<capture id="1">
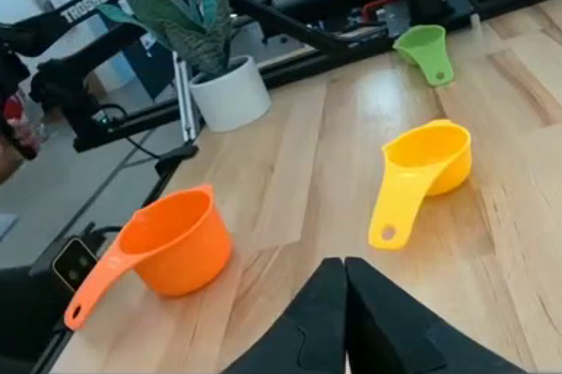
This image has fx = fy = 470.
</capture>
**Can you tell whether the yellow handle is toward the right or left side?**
Right.

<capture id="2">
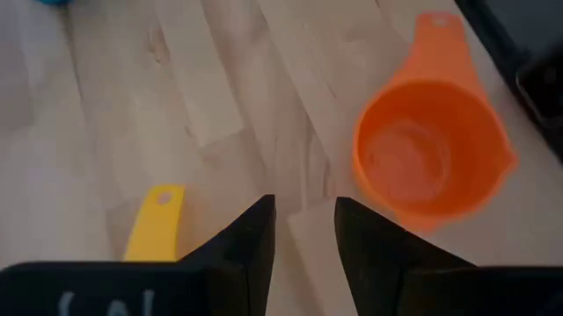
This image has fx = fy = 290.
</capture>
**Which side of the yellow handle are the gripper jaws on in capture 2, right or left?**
Right.

